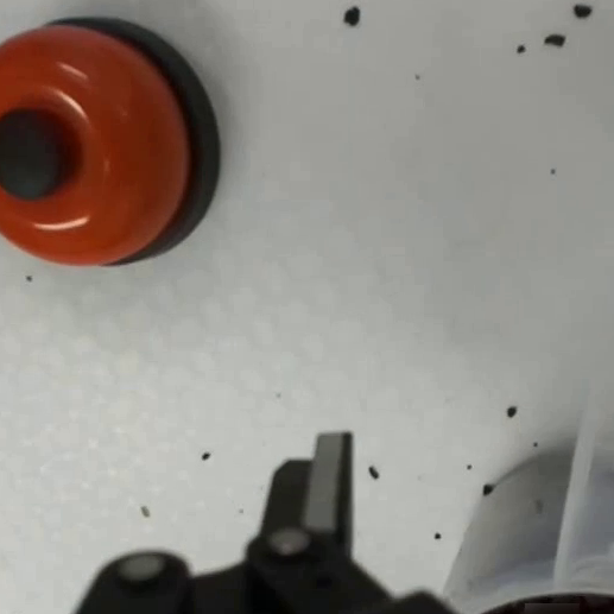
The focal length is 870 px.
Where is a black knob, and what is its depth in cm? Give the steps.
Position in the image: (27, 154)
Edge pixels: (28, 109), (28, 198)
Size in the image = 198 - 109 = 89 px
Real size ≈ 2.2 cm
Depth = focal length × real size / size in the image = 870 × 2.2 / 89 = 21.5 cm
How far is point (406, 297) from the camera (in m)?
0.26
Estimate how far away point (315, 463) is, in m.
0.14
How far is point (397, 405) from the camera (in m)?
0.27
